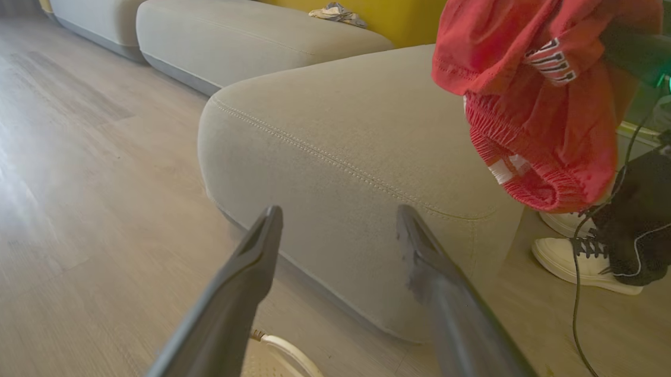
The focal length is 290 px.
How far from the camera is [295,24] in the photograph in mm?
1025

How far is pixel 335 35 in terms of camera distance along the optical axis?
98.1cm

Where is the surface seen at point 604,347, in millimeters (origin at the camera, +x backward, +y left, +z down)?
(-589, -578, 345)

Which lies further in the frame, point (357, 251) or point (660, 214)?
point (660, 214)

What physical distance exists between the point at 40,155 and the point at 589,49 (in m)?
1.253

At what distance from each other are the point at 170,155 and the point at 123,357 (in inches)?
24.67

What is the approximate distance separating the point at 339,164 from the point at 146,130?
0.957 metres

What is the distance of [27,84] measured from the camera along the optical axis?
1242 mm

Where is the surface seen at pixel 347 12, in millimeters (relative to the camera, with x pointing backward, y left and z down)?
(-1183, -46, -730)

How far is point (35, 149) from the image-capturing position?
889mm

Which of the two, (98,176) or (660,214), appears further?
(98,176)

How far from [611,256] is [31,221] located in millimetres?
1384

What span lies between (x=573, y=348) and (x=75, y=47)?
2.570m

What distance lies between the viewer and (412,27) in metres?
1.197

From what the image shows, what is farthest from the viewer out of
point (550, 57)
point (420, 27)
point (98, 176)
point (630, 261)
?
point (420, 27)

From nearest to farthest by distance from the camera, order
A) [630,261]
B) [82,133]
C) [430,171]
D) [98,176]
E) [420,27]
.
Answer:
[430,171]
[630,261]
[98,176]
[82,133]
[420,27]

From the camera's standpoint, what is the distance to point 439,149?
0.404 m

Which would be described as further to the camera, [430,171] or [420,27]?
[420,27]

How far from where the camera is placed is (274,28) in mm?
971

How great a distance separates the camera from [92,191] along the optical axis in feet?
2.544

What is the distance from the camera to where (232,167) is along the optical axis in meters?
0.524

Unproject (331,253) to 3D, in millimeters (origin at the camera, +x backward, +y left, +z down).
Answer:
(-442, 6, 97)

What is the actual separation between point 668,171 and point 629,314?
0.364 metres
